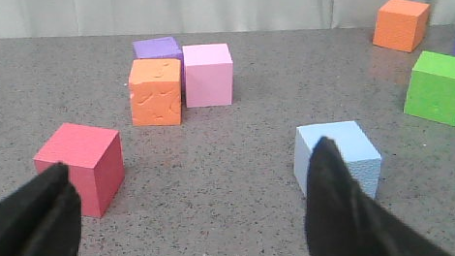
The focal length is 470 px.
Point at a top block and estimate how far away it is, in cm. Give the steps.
Pixel: (401, 19)
Opposite edges: (377, 20), (425, 29)
Size in pixels = √((425 - 377)² + (29 - 20)²) = 49 px
True size ≈ 7.6 cm
Depth = focal length × true size / size in pixels = 470 × 7.6 / 49 = 72.9 cm
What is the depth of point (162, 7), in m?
0.816
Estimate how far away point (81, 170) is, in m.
0.424
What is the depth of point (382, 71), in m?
0.688
